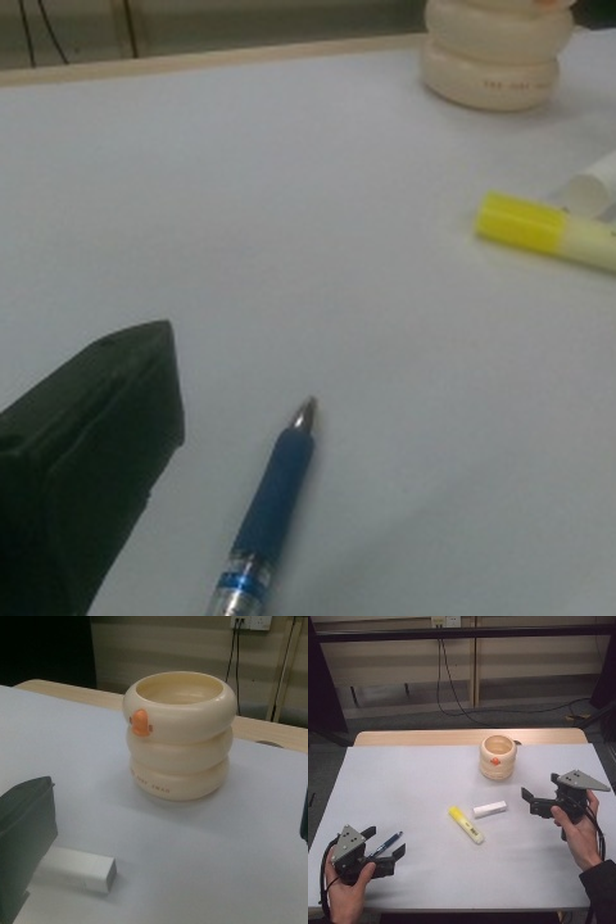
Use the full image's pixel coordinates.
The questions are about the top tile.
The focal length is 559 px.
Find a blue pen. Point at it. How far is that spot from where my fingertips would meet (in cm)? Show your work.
Where the fingertips would meet: at (422, 345), depth ≈ 11.4 cm
Blue pen: at (273, 504), depth ≈ 14.8 cm
Ahead = object depth - fingertip depth = 14.8 - 11.4 = 3.4 cm
Right of the fingertips ≈ -3.7 cm
Down from the fingertips ≈ 4.5 cm
Total distance = √(ahead² + right² + down²) = √(3.4² + (-3.7)² + 4.5²) = 6.7 cm
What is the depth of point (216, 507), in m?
0.16
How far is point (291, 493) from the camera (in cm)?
15.4
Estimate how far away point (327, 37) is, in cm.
171.2
